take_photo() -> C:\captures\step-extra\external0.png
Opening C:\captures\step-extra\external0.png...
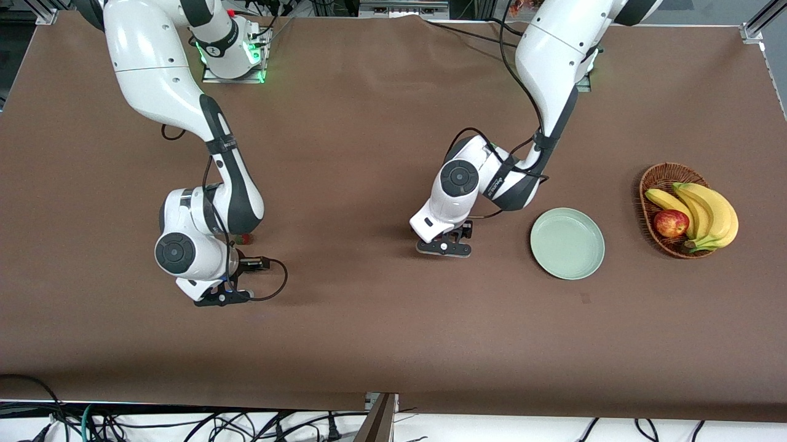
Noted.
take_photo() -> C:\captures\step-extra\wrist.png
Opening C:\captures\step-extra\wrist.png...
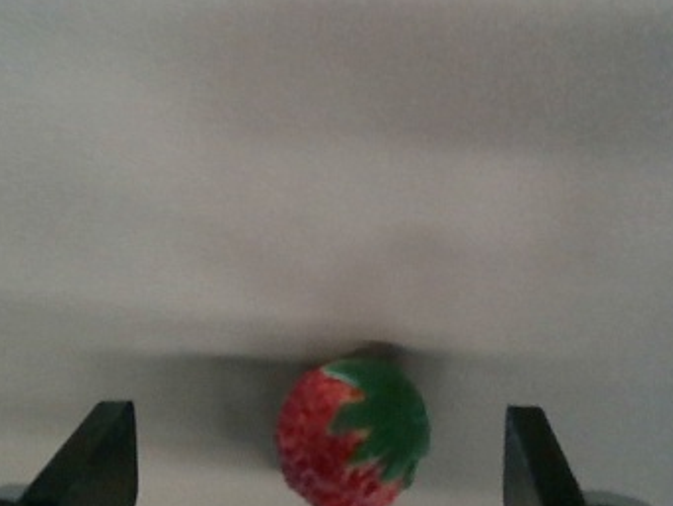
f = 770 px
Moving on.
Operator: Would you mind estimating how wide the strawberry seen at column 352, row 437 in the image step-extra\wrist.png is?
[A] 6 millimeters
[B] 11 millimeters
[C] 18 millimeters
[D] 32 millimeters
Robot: [D] 32 millimeters
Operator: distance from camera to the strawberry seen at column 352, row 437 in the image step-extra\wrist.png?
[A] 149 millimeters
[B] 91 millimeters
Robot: [A] 149 millimeters
